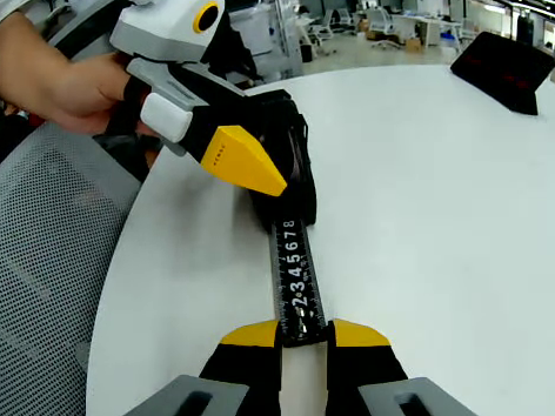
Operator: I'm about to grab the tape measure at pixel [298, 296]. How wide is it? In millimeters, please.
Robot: 23 millimeters
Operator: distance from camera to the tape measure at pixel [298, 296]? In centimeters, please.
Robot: 12.2 centimeters
